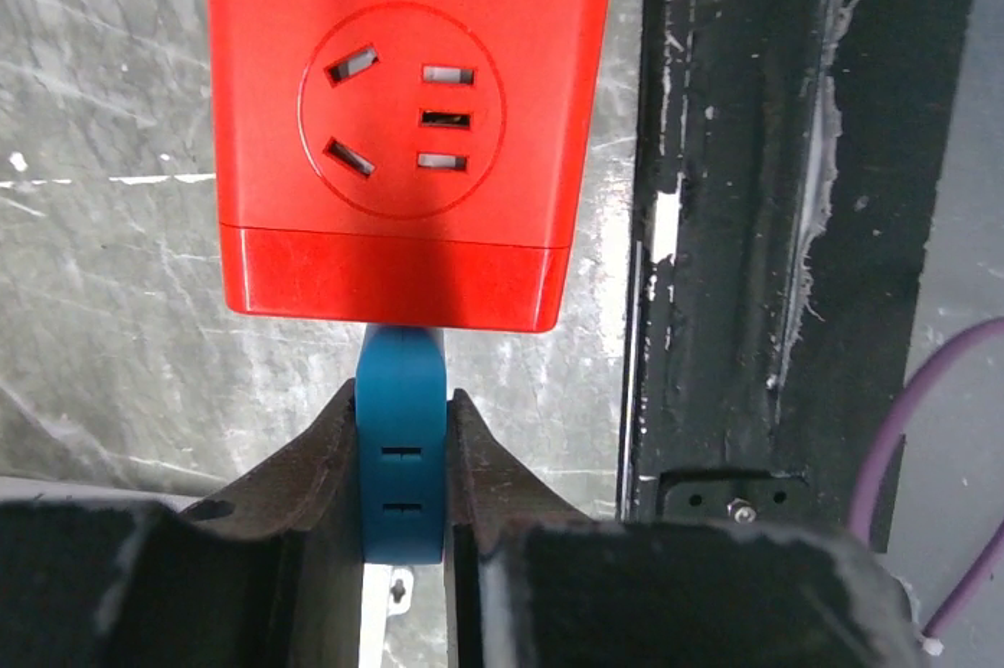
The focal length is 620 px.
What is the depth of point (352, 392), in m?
0.133
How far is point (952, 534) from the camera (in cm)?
30.4
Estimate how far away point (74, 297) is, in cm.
27.1
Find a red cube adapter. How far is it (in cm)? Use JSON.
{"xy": [404, 84], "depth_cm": 9.3}
